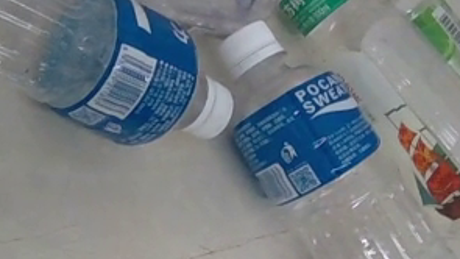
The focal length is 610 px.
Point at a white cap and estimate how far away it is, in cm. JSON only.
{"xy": [250, 44], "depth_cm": 31.9}
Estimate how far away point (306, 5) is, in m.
0.373
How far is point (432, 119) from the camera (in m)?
0.346
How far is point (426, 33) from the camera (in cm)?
39.0
